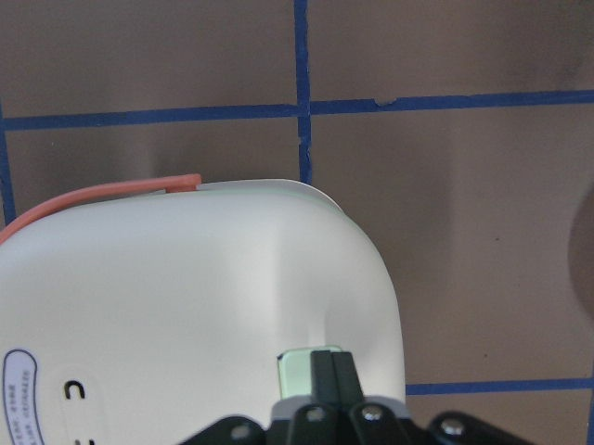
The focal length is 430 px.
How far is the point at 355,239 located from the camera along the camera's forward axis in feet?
0.613

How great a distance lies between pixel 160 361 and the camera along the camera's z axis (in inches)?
7.11

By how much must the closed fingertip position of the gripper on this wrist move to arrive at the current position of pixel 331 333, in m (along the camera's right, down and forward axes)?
(0.001, -0.013, 0.019)

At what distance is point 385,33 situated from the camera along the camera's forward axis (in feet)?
1.055

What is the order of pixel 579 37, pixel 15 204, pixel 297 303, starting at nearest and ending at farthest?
1. pixel 297 303
2. pixel 579 37
3. pixel 15 204

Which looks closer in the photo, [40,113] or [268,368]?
[268,368]

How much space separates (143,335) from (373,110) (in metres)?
0.235

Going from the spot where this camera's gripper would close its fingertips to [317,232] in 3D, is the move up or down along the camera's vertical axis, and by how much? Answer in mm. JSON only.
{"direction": "up", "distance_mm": 55}

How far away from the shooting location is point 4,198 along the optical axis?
344mm

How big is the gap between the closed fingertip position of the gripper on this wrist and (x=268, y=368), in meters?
0.031

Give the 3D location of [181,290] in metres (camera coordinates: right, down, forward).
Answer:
(-0.051, 0.030, 0.179)

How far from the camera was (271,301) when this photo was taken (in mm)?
177

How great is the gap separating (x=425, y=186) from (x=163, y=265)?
0.229 metres

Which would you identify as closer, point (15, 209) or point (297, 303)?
point (297, 303)

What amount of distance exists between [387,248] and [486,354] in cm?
12.7

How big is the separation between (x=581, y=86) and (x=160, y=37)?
32.3 cm

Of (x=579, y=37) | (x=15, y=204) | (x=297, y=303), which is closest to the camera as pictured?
(x=297, y=303)

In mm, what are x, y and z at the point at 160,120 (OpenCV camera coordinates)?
(-111, -77, 333)

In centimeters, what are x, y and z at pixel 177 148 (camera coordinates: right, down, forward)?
(-9.8, -5.6, 33.7)

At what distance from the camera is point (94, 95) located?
0.330 m

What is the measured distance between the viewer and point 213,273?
17.8 centimetres

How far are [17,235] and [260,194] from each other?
11.1 centimetres

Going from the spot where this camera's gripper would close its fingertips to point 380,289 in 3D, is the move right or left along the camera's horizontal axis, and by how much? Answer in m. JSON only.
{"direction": "right", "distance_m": 0.022}

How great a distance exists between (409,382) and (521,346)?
0.099 metres

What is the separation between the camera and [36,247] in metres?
0.184

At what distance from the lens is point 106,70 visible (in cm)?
32.7
